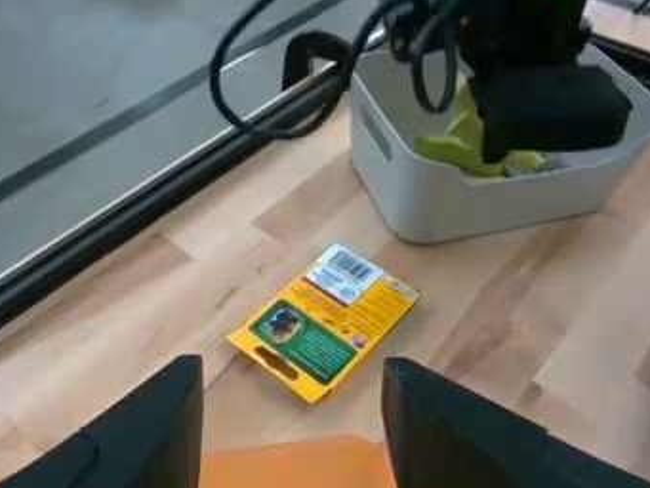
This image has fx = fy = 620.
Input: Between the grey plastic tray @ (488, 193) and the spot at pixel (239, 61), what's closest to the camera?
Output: the grey plastic tray @ (488, 193)
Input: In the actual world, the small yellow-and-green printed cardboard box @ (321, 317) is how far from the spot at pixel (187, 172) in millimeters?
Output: 169 millimetres
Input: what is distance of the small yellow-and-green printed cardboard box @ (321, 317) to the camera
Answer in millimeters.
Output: 396 millimetres
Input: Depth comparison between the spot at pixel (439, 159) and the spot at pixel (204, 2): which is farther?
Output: the spot at pixel (204, 2)
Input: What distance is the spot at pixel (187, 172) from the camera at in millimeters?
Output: 479 millimetres
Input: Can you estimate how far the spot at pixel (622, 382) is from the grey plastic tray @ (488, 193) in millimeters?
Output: 142 millimetres
